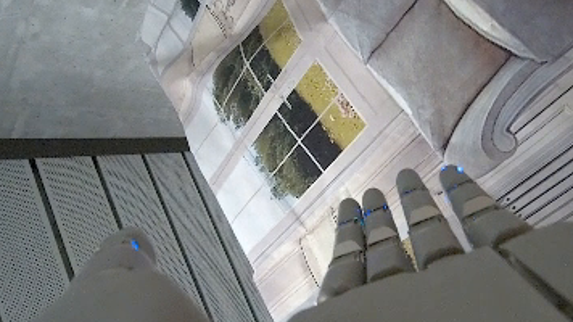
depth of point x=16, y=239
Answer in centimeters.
133.5 cm, roughly.
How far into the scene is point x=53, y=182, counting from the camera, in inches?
Roughly 59.8 in.
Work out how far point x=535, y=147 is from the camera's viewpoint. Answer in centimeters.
47.1 cm, roughly.
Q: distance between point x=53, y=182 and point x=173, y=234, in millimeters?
The distance is about 497 mm.
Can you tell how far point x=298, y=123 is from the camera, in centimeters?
72.6 cm or so.
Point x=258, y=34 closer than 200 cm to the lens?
Yep
